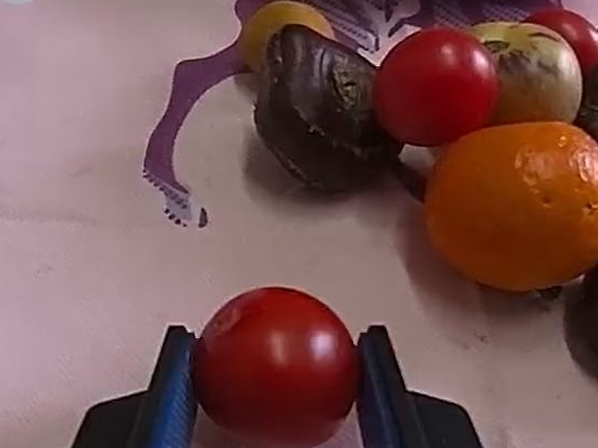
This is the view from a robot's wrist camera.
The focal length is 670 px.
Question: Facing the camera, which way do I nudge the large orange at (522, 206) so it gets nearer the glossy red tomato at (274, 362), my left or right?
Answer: Right

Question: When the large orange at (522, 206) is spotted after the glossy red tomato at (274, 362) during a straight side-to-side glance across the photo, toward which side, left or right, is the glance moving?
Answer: Right

